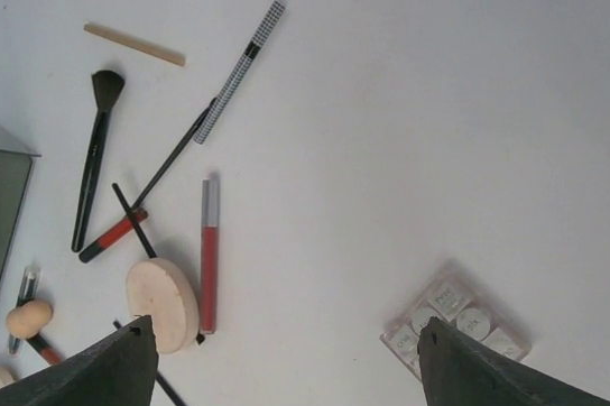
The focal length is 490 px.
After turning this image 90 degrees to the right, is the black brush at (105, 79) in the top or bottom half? top
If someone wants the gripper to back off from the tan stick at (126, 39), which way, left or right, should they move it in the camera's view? right
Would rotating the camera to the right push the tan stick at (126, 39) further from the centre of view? yes
